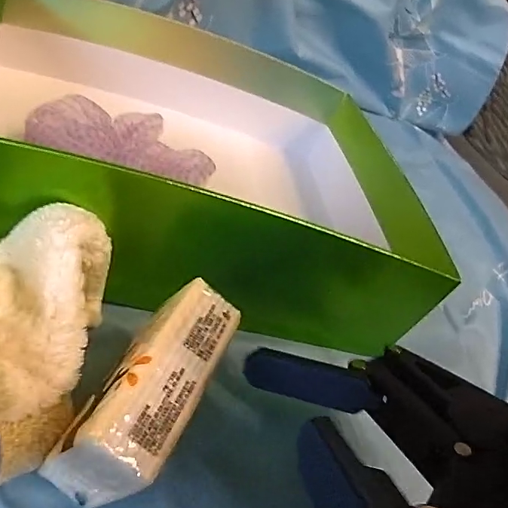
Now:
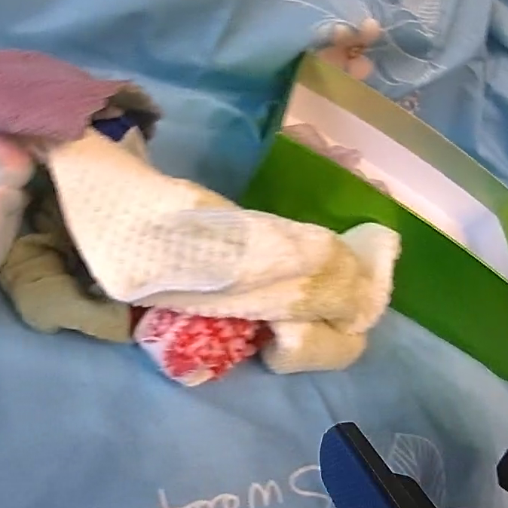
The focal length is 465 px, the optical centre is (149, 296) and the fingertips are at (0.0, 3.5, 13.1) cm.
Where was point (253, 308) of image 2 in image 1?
out of view
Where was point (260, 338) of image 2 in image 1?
out of view
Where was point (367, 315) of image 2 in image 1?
[47, 378]
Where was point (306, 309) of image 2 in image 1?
out of view
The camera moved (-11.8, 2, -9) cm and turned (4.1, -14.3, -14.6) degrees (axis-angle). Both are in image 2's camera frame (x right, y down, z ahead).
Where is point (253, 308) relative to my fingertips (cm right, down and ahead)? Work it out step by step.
Match in image 1: out of view, so can't triangulate
Depth ~ 18.5 cm
Right of the camera = (x - centre x) * depth / focal length = (253 - 149) * 18.5 / 465 = 4.1 cm
Down from the camera = (y - centre y) * depth / focal length = (308 - 296) * 18.5 / 465 = 0.5 cm
Offset = (right, down, depth) - fingertips = (4.1, 0.5, 18.5) - (0.0, 3.5, 13.1) = (4.1, -3.0, 5.4) cm
Would closing now pinch that exact spot? no
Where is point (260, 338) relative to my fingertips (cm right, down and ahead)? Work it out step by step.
Match in image 1: out of view, so can't triangulate
Depth ~ 21.8 cm
Right of the camera = (x - centre x) * depth / focal length = (260 - 149) * 21.8 / 465 = 5.2 cm
Down from the camera = (y - centre y) * depth / focal length = (338 - 296) * 21.8 / 465 = 2.0 cm
Offset = (right, down, depth) - fingertips = (5.2, 2.0, 21.8) - (0.0, 3.5, 13.1) = (5.2, -1.5, 8.7) cm
Would closing now pinch that exact spot? no
